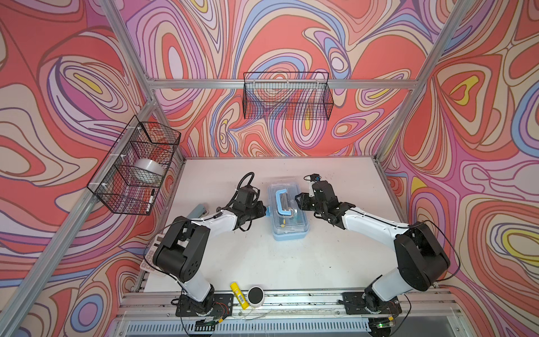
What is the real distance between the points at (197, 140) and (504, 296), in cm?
136.3
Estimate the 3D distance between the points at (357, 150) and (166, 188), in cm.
112.8
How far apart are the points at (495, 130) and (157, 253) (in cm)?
99.3
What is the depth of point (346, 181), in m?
1.134
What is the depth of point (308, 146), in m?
1.228
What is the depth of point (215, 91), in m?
0.974
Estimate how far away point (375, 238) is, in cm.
55.1
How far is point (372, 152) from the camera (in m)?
1.282
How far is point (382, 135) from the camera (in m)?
1.180
